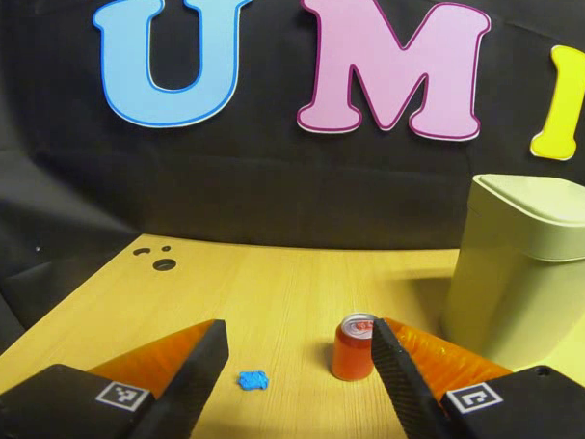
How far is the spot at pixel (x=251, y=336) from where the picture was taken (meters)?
0.461
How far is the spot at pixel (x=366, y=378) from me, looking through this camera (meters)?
0.378
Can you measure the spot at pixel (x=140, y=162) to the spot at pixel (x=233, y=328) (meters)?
0.418
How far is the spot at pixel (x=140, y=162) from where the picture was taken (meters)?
0.584
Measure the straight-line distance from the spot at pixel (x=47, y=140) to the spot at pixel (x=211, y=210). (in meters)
0.465
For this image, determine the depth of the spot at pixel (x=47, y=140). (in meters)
0.547
